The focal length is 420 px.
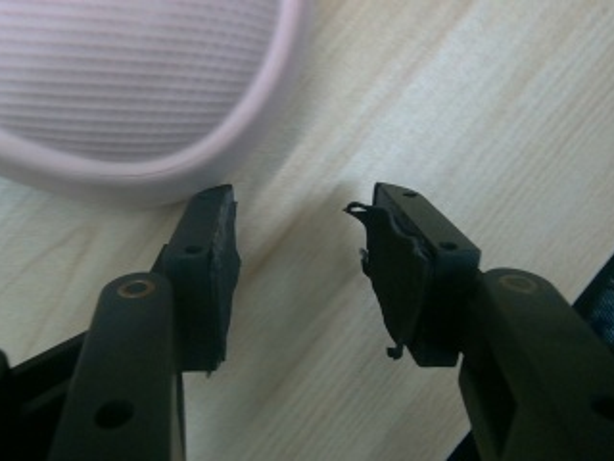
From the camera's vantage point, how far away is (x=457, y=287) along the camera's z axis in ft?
0.250

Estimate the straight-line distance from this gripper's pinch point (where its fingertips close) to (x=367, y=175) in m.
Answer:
0.024

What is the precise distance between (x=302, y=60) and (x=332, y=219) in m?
0.042

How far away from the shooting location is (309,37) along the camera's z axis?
0.349 feet

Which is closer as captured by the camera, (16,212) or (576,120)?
(16,212)

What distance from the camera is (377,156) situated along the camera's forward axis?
116mm

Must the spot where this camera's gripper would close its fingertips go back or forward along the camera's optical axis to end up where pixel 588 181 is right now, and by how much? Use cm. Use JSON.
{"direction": "forward", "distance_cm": 2.1}

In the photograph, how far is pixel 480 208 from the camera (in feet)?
0.406

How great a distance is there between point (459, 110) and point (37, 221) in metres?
0.117

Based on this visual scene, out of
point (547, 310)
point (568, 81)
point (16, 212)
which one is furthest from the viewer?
point (568, 81)

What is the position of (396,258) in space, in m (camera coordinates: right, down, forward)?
(0.018, 0.006, 0.087)

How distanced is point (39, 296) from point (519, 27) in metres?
0.149

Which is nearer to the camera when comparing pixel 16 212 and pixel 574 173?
pixel 16 212

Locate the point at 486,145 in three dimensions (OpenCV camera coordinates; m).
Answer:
(0.051, -0.024, 0.122)

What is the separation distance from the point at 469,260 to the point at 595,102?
0.087m

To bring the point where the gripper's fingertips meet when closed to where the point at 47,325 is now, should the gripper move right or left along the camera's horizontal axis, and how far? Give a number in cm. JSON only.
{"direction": "left", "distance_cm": 6.6}

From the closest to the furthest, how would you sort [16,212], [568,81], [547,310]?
1. [547,310]
2. [16,212]
3. [568,81]

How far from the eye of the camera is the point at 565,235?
0.130 m

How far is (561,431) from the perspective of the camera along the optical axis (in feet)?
0.164

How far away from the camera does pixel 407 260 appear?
82 mm

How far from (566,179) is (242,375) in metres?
0.111

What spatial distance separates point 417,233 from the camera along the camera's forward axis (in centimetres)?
8.1

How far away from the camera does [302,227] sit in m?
0.115

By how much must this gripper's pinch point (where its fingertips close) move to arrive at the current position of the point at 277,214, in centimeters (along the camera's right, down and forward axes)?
(-0.5, 0.0, 0.5)

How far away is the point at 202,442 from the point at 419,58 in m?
0.123

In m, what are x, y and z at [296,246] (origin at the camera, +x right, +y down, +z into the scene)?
(-0.003, 0.004, 0.115)
